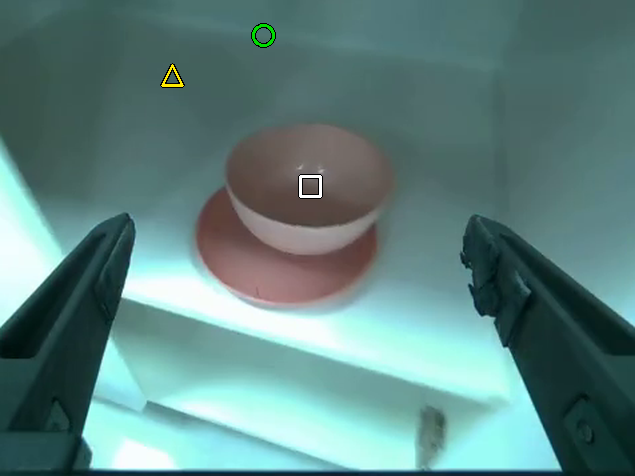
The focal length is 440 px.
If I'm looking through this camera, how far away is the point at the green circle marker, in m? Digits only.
0.648

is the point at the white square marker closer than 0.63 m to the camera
Yes.

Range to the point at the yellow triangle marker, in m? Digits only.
0.582

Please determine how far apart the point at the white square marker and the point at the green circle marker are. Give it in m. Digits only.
0.342

